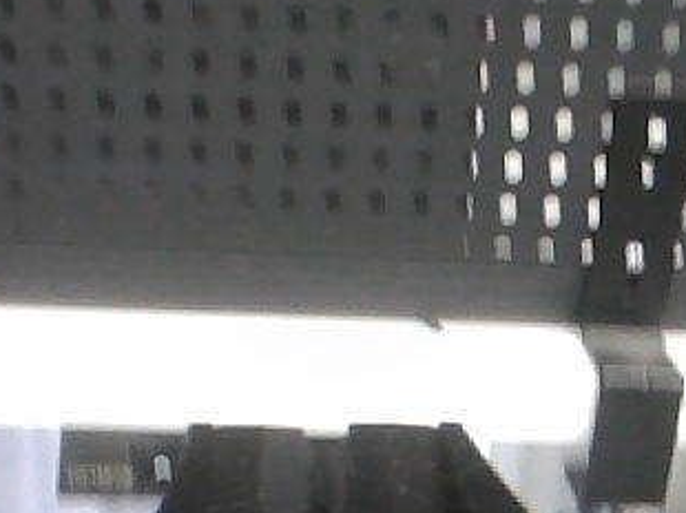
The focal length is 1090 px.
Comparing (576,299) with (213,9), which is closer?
(213,9)

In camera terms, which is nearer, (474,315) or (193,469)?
(193,469)

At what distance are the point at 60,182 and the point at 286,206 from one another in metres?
0.081

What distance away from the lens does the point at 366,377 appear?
15.77 inches

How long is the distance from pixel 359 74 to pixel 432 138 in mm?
36

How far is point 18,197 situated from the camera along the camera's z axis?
0.390 metres

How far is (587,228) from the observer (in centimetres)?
40.5

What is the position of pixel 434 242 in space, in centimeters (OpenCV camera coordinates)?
(3.4, -0.5, 40.7)

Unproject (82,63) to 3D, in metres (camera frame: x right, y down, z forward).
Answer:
(-0.089, -0.066, 0.371)

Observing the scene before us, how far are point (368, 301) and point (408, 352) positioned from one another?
2.4cm

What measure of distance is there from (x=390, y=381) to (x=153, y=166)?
11.5 centimetres

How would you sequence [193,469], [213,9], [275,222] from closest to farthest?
[193,469] → [213,9] → [275,222]

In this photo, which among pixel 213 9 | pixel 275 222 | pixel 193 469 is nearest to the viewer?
pixel 193 469

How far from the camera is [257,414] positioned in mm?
388

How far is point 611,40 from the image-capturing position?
37.6 centimetres

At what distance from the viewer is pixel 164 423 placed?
396 mm

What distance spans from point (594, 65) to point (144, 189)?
0.537ft

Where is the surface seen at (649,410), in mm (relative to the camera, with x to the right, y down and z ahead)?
(108, 55, 395)

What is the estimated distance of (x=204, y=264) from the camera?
0.404 m

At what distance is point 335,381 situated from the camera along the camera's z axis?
40.1cm

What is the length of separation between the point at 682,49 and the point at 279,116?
0.461 feet

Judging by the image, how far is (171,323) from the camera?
410 millimetres
